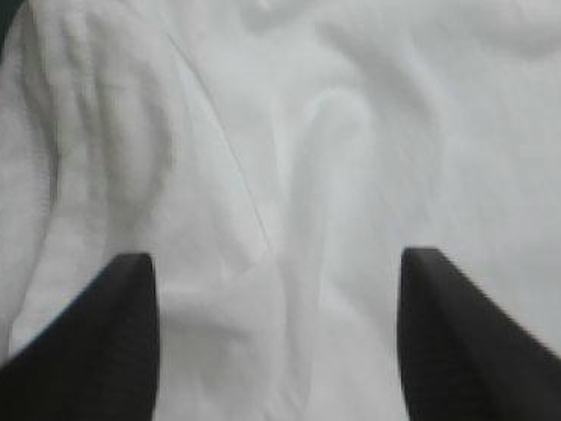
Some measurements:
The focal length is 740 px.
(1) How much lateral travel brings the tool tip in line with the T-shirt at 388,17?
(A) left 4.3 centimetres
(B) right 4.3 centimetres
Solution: B
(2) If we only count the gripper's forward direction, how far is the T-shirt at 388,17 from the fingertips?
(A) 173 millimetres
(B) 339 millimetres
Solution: A
